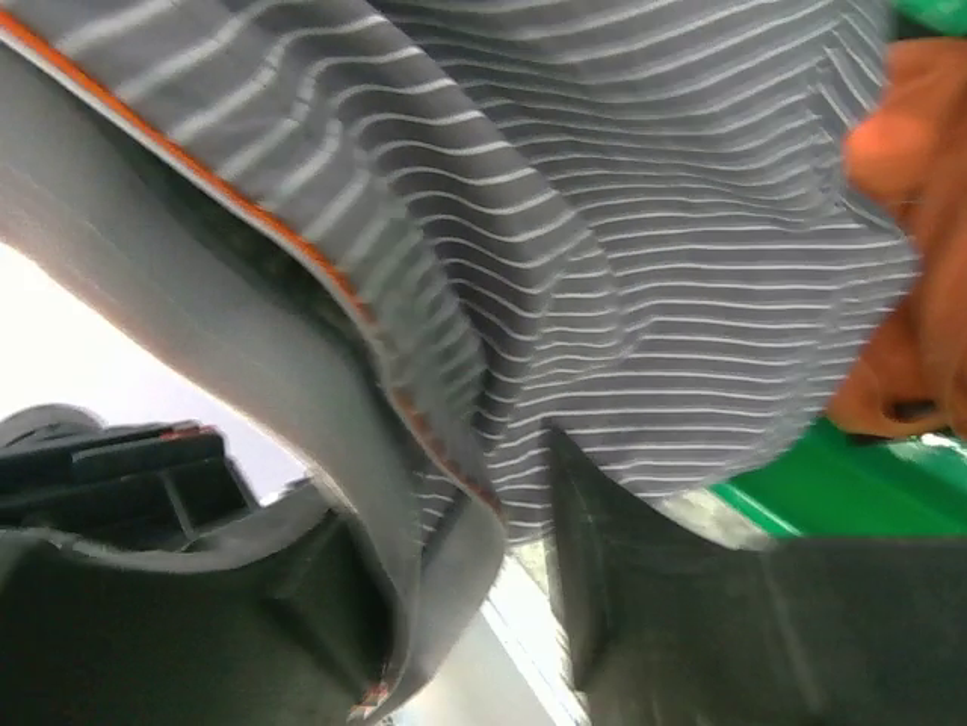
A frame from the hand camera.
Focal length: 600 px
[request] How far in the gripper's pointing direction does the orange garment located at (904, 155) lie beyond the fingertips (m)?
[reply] 0.104m
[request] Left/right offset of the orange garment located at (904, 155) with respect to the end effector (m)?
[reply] 0.146m right
